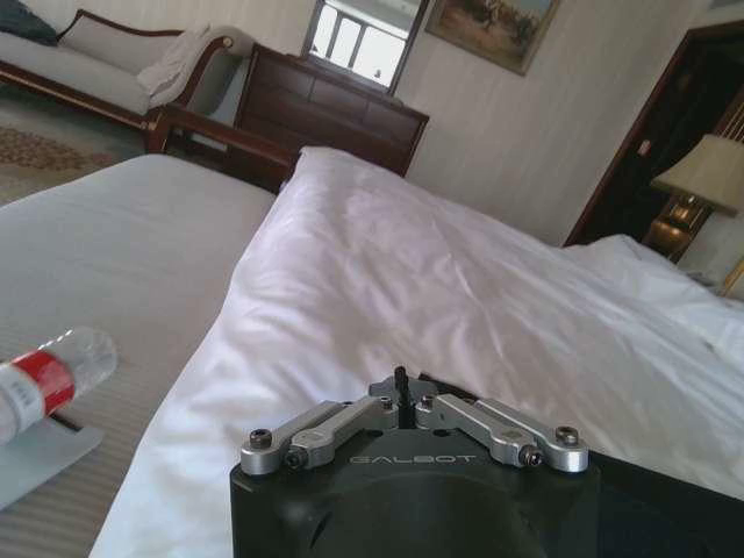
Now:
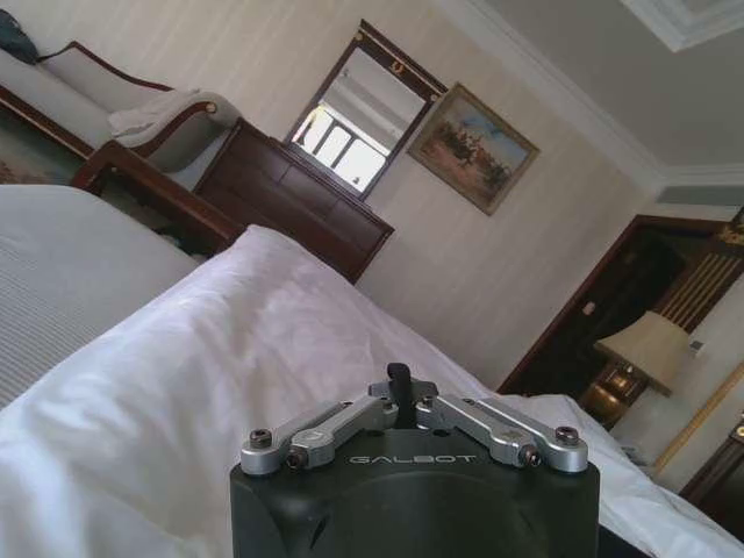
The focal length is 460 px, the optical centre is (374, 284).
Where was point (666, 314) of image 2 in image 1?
[728, 132]
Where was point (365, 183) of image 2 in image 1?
[389, 75]
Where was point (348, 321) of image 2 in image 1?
[413, 210]
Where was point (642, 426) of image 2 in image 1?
[709, 250]
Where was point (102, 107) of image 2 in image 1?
[128, 69]
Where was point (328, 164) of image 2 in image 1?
[345, 64]
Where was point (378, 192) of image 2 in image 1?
[404, 81]
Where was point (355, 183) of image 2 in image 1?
[377, 77]
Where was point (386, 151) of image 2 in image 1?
[403, 33]
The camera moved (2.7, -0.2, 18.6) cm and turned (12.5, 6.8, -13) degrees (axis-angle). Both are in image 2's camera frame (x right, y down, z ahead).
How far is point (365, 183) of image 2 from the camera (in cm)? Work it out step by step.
Match in image 1: (389, 75)
Lens distortion: small
With the camera's turn undone = (389, 75) rotated by (-12.5, -6.8, 13) degrees = (368, 188)
Shift in y = 188 - 183 = 5 px, too small to triangulate
Depth: about 328.5 cm
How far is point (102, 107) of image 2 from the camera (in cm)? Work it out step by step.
Match in image 1: (128, 69)
Lens distortion: small
With the camera's turn undone = (128, 69) rotated by (-12.5, -6.8, 13) degrees = (123, 118)
Shift in x = 123 - 102 = 21 px
Pixels from centre = 123 - 374 = -251 px
Depth = (focal length * move right - pixels from centre * move ahead) / shift = (460 * 2.7 - (-251) * 18.6) / 21 = (1242 - (-4668.6)) / 21 = 5910.6 / 21 = 281.5 cm
